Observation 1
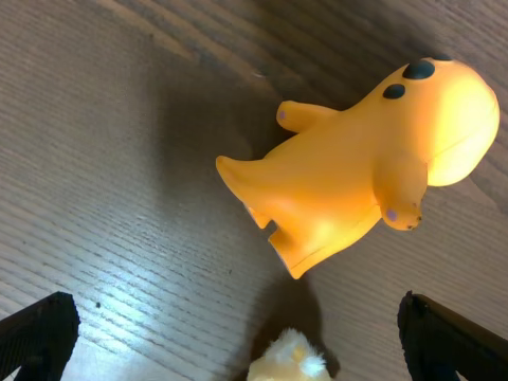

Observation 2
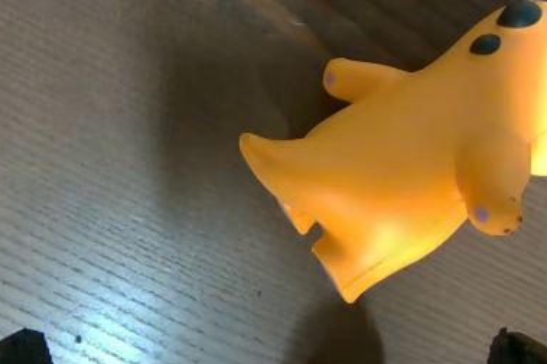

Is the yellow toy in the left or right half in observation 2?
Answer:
right
